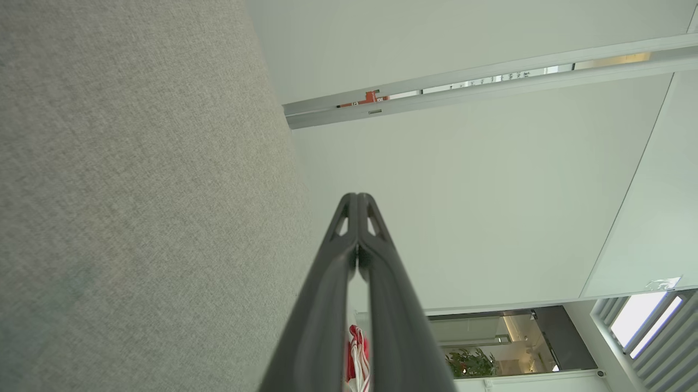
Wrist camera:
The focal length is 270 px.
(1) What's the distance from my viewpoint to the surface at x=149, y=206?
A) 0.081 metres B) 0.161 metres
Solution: B
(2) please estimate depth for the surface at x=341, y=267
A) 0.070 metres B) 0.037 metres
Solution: A
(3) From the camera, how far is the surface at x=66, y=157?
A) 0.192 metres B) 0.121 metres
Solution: B
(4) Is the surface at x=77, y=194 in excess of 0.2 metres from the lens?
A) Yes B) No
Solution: B
